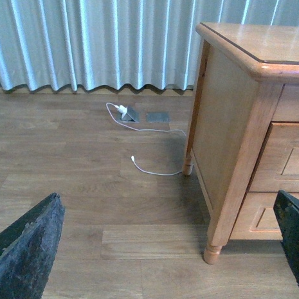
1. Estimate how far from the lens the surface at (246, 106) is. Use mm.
Looks like 415 millimeters.
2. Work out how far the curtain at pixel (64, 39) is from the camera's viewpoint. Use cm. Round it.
Estimated at 142 centimeters.
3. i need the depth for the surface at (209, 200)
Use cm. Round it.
It's 67 centimeters away.
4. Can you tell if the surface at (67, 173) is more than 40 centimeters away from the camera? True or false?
true
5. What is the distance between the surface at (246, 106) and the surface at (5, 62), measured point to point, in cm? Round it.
About 152 centimeters.
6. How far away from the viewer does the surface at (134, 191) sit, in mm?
I'd say 893 millimeters.
